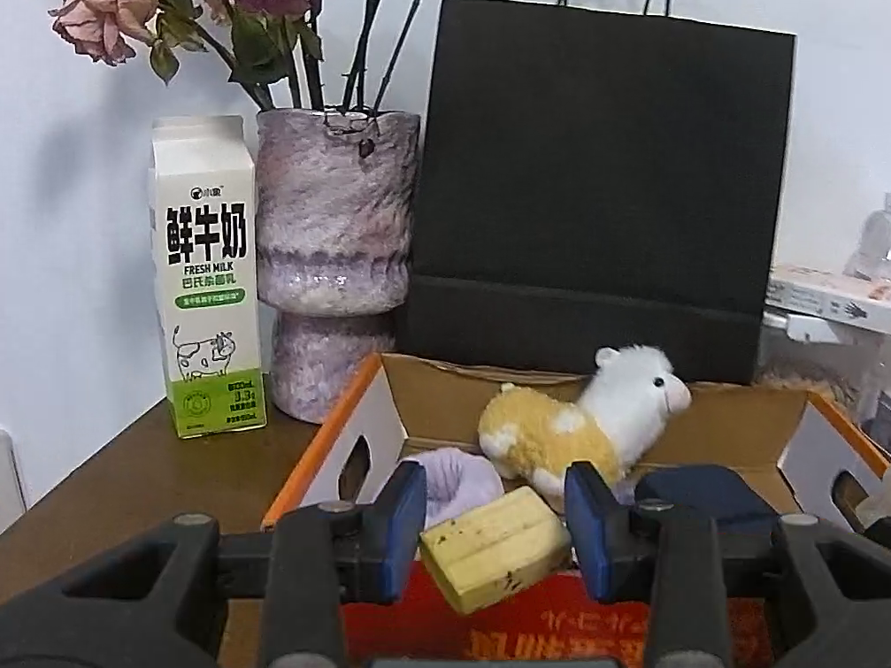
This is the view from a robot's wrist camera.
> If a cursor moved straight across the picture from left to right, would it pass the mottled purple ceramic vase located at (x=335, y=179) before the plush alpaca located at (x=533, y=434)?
yes
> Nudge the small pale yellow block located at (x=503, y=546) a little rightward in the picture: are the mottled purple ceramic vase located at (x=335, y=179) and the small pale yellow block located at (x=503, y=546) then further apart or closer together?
further apart
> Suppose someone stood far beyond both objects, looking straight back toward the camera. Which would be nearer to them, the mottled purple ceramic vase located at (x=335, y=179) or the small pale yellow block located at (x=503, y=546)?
the mottled purple ceramic vase
